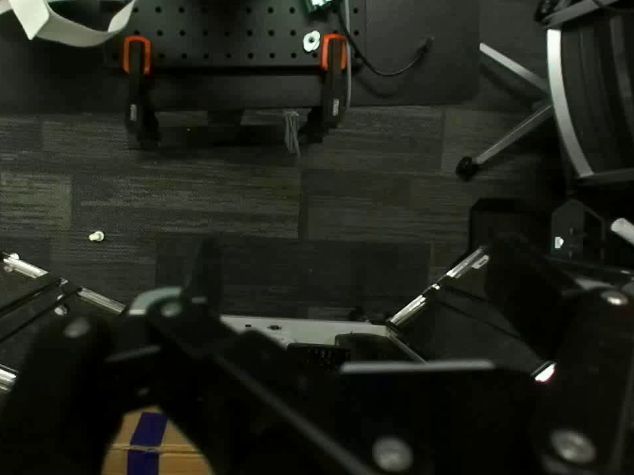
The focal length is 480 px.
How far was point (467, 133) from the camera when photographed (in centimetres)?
167.5

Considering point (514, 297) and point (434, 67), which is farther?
point (434, 67)

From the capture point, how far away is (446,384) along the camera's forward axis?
0.309 feet

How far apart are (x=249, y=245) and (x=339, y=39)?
1090 mm

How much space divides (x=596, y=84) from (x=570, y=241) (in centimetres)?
39.8

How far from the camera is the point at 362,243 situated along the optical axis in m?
1.64

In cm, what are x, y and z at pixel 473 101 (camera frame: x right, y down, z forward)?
(52.7, -46.1, 166.7)

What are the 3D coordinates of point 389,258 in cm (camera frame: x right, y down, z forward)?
(24.5, 7.3, 165.6)

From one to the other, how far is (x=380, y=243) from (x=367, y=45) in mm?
1097

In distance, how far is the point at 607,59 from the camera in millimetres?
1156

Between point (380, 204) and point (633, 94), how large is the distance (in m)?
0.74

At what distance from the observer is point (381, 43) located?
59.4 cm

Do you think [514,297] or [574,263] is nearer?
[514,297]

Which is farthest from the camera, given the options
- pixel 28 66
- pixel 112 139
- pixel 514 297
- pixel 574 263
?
pixel 112 139

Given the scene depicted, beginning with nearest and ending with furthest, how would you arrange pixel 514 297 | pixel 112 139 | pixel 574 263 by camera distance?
pixel 514 297 → pixel 574 263 → pixel 112 139

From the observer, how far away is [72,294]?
4.231 feet

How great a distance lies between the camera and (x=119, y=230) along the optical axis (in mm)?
1506

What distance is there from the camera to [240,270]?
5.183 ft

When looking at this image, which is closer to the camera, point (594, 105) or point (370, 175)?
point (594, 105)

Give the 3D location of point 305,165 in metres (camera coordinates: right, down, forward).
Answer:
(-0.040, -0.240, 1.595)

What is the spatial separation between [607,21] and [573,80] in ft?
0.51

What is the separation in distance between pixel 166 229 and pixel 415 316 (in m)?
0.83

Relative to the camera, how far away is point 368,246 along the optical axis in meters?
1.64
